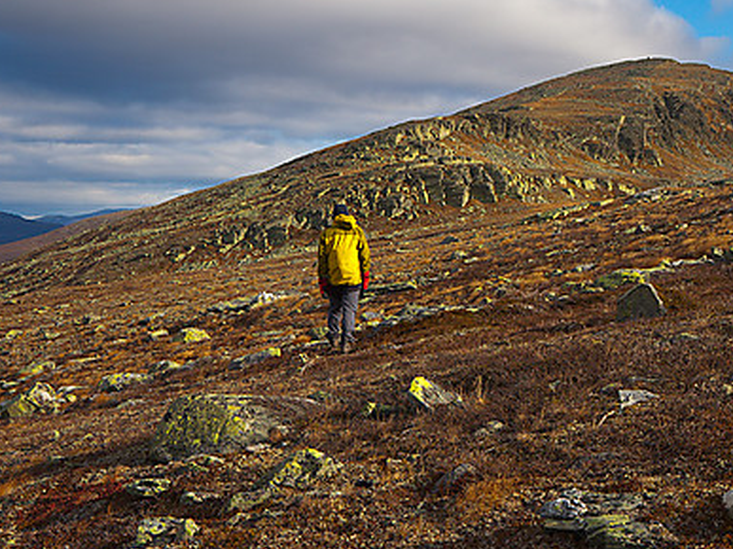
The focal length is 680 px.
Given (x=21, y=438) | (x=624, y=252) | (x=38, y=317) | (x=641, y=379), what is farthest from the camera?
(x=38, y=317)

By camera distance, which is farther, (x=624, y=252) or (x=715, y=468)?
(x=624, y=252)

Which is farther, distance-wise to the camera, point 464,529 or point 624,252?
point 624,252

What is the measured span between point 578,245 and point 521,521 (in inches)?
1519

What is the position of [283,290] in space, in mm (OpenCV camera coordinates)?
(-6049, 1497, 52383)

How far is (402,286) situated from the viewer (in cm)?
4135

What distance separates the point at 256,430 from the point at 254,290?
4162cm

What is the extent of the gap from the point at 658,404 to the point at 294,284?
44748mm

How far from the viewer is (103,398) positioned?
27233mm

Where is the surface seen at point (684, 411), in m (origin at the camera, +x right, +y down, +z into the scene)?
(5.78, 2.50, 11.66)

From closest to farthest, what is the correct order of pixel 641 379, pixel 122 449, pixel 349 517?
1. pixel 349 517
2. pixel 641 379
3. pixel 122 449

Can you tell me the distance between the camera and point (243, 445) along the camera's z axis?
15.2m

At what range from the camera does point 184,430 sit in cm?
1580

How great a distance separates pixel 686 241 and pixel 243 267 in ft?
177

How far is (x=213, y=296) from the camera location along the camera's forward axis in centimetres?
5780

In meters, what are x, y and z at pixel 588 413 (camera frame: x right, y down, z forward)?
(4.43, 2.79, 12.97)

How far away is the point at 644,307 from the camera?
20.4 meters

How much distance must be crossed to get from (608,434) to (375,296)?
29145mm

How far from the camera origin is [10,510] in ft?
48.2

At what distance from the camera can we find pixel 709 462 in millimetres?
9691

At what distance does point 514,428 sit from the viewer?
43.3 ft

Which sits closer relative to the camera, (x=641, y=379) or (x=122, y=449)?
(x=641, y=379)

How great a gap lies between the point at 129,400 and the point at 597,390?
58.6 ft
